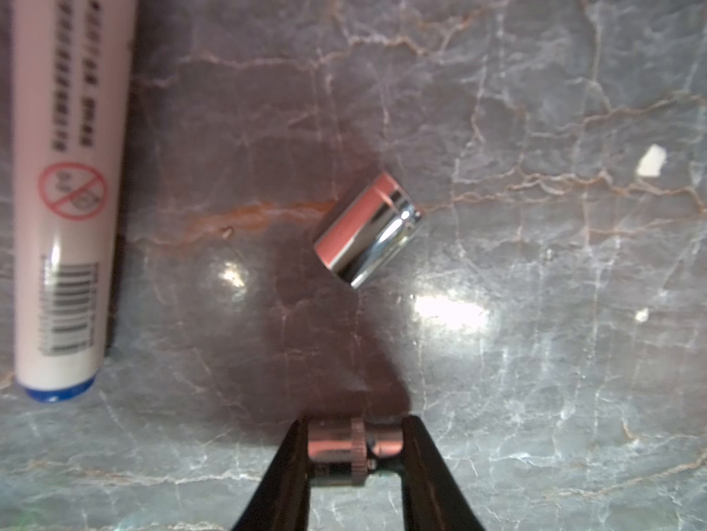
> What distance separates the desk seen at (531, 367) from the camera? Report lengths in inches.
3.7 inches
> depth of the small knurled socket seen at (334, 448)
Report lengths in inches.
3.4 inches
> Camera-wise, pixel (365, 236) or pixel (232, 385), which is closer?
pixel (365, 236)
